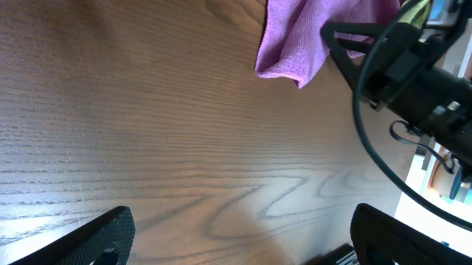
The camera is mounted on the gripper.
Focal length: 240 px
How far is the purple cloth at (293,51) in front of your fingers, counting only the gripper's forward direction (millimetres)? 207 millimetres along the approach axis.
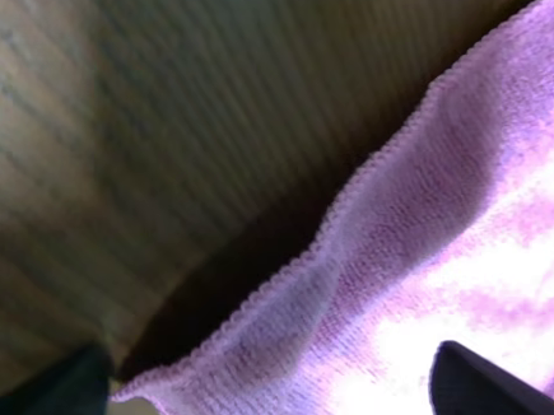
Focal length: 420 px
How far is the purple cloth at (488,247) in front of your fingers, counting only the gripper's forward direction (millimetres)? 61 millimetres along the approach axis.
